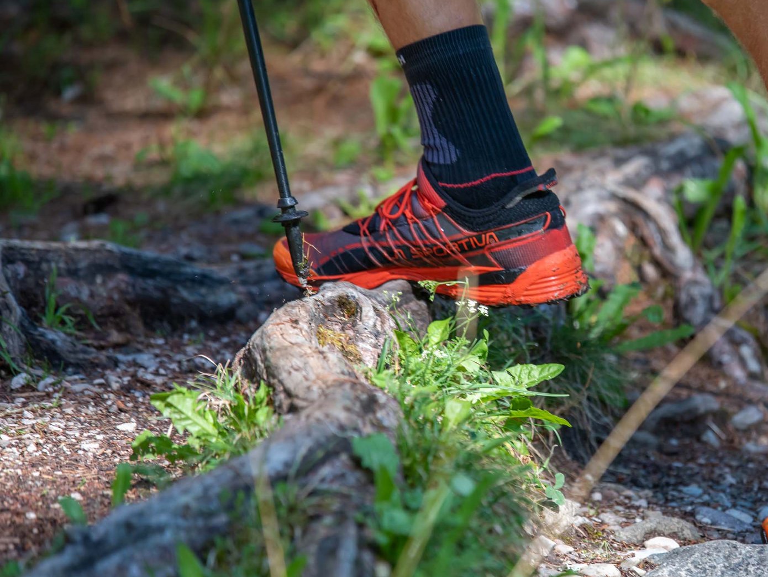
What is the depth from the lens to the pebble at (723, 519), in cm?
226.0
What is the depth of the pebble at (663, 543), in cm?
217.5
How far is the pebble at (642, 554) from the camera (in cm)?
213.4
